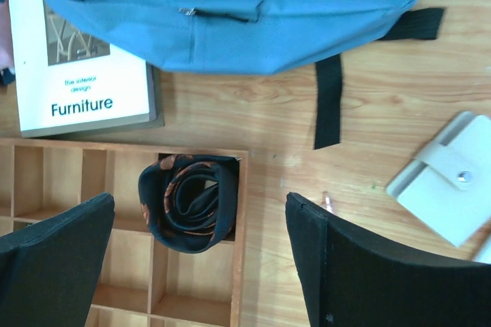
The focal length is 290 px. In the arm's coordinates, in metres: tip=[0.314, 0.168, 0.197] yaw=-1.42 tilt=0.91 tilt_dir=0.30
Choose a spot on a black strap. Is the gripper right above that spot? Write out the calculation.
Black strap: at (417, 26)
Where the gripper would land: (228, 187)
Offset right in the image: about 0.170 m
Offset up in the image: about 0.147 m
Image right, in the arm's axes = (cos(yaw), sin(yaw)) = (cos(-1.42), sin(-1.42)) = (0.150, -0.989)
Image up, in the arm's axes = (-sin(yaw), cos(yaw)) = (0.989, 0.150)
Move = offset right * image right + offset up * image up = 0.170 * (0.150, -0.989) + 0.147 * (0.989, 0.150) = (0.171, -0.146) m
Goal = tip + move = (0.314, 0.168) + (0.171, -0.146) = (0.485, 0.022) m
Length of the move = sqrt(0.171^2 + (-0.146)^2) = 0.225 m
Lined up (within 0.02 m)? 0.225 >= 0.02, so no
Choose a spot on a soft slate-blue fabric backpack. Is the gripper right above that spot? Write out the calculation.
Soft slate-blue fabric backpack: at (210, 37)
Where the gripper would land: (228, 187)
Offset right in the image: about -0.015 m
Offset up in the image: about 0.133 m
Image right, in the arm's axes = (cos(yaw), sin(yaw)) = (cos(-1.42), sin(-1.42)) = (0.150, -0.989)
Image up, in the arm's axes = (-sin(yaw), cos(yaw)) = (0.989, 0.150)
Move = offset right * image right + offset up * image up = -0.015 * (0.150, -0.989) + 0.133 * (0.989, 0.150) = (0.129, 0.035) m
Goal = tip + move = (0.314, 0.168) + (0.129, 0.035) = (0.443, 0.203) m
Length of the move = sqrt(0.129^2 + 0.035^2) = 0.134 m
Lined up (within 0.02 m)? 0.134 >= 0.02, so no
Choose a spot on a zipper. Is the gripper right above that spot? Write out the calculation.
Zipper: at (190, 13)
Where the gripper would land: (228, 187)
Offset right in the image: about -0.031 m
Offset up in the image: about 0.151 m
Image right, in the arm's axes = (cos(yaw), sin(yaw)) = (cos(-1.42), sin(-1.42)) = (0.150, -0.989)
Image up, in the arm's axes = (-sin(yaw), cos(yaw)) = (0.989, 0.150)
Move = offset right * image right + offset up * image up = -0.031 * (0.150, -0.989) + 0.151 * (0.989, 0.150) = (0.145, 0.053) m
Goal = tip + move = (0.314, 0.168) + (0.145, 0.053) = (0.459, 0.221) m
Length of the move = sqrt(0.145^2 + 0.053^2) = 0.154 m
Lined up (within 0.02 m)? 0.154 >= 0.02, so no
